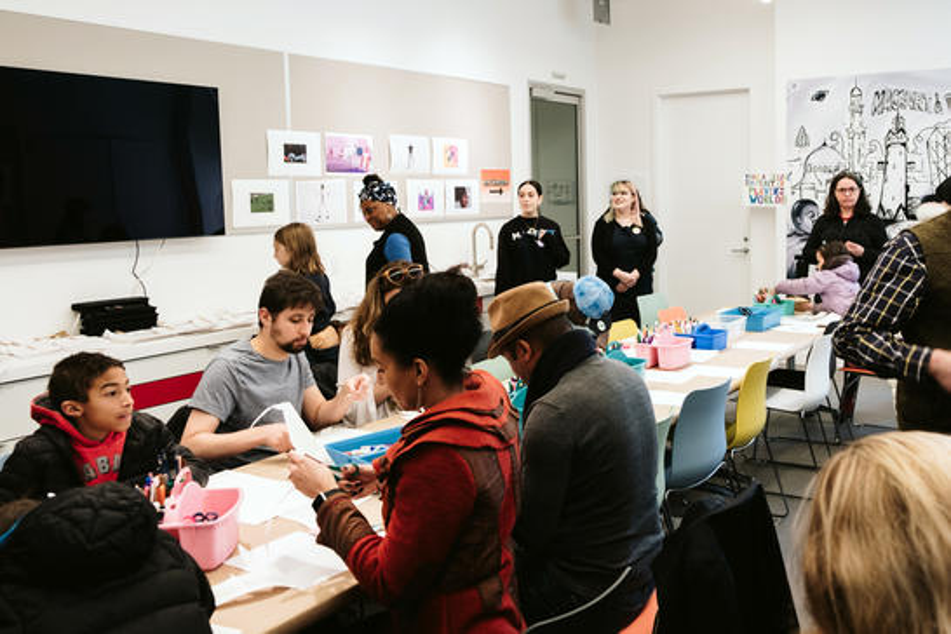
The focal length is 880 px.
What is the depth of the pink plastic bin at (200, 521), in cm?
206.8
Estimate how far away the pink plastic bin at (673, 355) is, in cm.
426.6
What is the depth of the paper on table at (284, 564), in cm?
208.8
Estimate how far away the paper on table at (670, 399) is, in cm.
367.3
